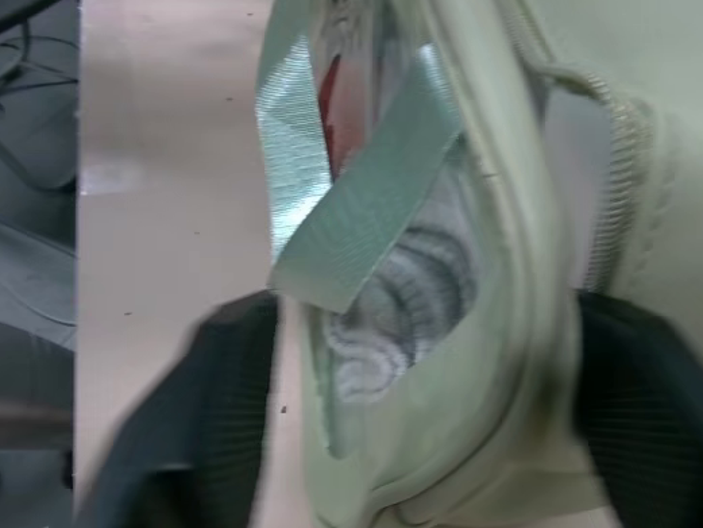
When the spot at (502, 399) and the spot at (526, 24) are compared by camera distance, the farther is the spot at (526, 24).
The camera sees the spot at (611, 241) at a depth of 8.1 cm.
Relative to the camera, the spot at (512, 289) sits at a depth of 7.3 cm.
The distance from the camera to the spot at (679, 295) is 8.6 cm.
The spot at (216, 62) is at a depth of 30.0 cm.
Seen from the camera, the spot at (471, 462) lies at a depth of 8.2 cm.
